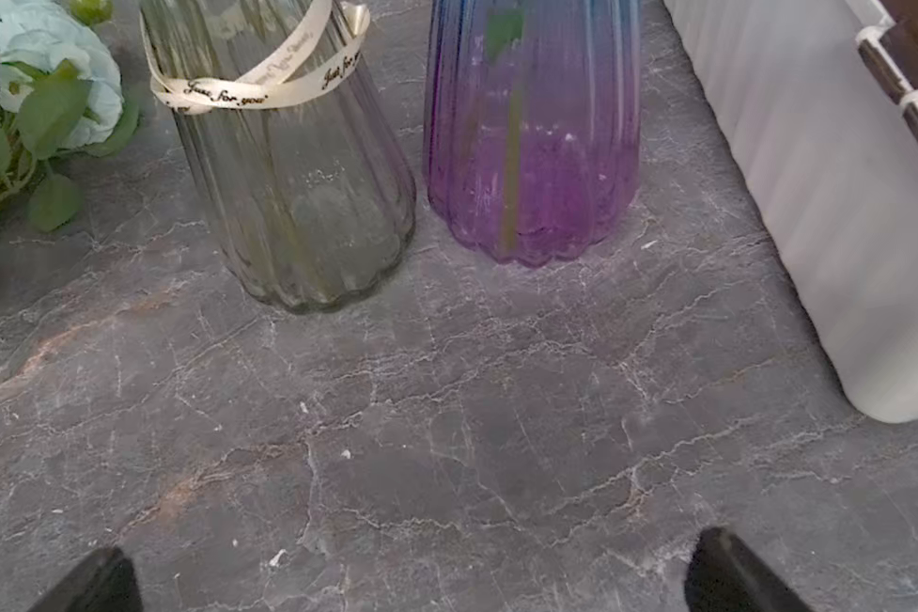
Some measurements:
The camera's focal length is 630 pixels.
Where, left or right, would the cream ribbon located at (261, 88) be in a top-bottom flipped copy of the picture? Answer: Left.
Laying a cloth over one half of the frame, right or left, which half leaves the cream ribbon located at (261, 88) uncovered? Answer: Right.
